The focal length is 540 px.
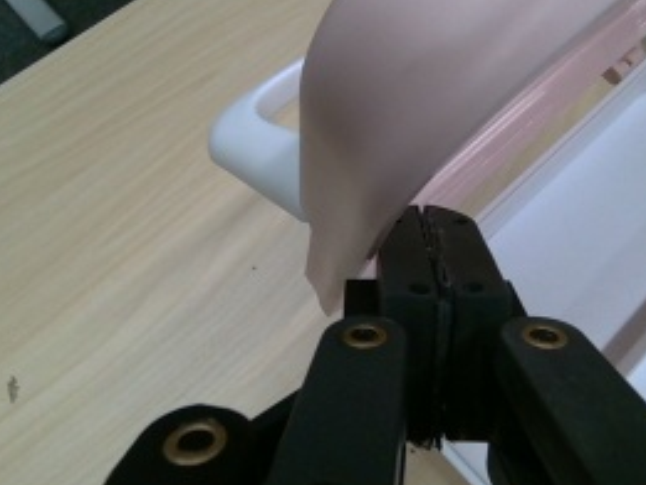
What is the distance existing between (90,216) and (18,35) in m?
1.229

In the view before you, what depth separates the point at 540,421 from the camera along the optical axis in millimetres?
61

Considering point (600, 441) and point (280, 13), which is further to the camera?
point (280, 13)

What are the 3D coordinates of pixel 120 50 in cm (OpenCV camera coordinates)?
(-16.2, -15.5, 44.5)

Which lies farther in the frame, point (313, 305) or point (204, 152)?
point (204, 152)

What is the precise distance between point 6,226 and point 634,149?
39.3 cm

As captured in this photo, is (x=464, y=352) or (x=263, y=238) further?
(x=263, y=238)

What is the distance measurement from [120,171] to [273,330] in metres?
0.165

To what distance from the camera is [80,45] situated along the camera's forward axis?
45.2 centimetres

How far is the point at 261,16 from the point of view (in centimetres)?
44.5

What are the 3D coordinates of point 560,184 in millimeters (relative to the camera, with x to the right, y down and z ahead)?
(110, -27, 239)

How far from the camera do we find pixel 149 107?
41.7 centimetres

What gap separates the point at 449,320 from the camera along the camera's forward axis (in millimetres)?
81

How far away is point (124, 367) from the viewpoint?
338 mm

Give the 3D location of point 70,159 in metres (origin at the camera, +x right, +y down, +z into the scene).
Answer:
(-0.181, -0.060, 0.405)

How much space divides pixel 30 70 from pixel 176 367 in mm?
281

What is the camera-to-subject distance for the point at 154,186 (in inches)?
15.26

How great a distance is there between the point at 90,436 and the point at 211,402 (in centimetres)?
7.0

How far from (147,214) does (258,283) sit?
9.6 cm

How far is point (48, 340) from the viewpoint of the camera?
0.351 meters

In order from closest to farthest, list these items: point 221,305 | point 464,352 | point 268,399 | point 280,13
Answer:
point 464,352
point 268,399
point 221,305
point 280,13

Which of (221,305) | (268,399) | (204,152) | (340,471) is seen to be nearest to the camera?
(340,471)

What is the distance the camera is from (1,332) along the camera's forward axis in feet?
1.169
